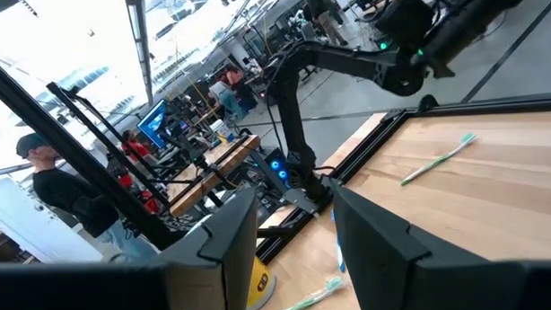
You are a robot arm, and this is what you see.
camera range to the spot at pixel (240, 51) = 213 in
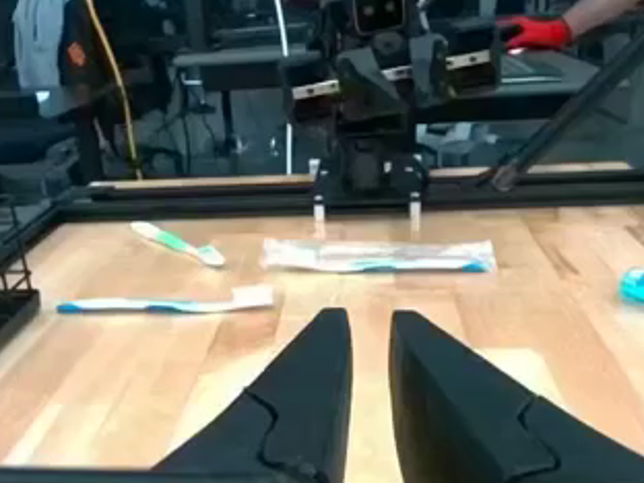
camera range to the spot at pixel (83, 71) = 118 in
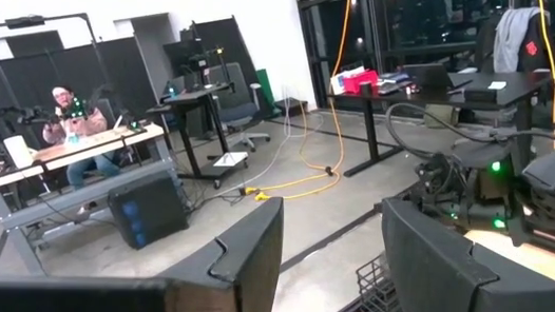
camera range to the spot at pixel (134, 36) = 189 in
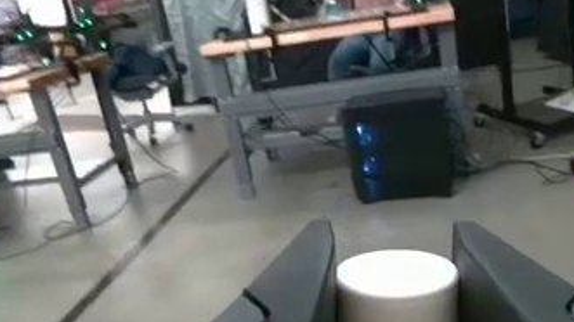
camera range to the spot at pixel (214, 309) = 83 in
